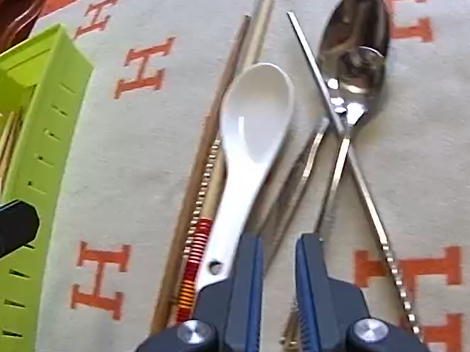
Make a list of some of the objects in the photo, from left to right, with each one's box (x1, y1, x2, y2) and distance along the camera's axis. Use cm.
1. wooden chopstick: [150, 16, 251, 334], 22.0 cm
2. white ceramic spoon: [195, 63, 294, 291], 22.5 cm
3. metal spoon: [316, 46, 386, 238], 19.9 cm

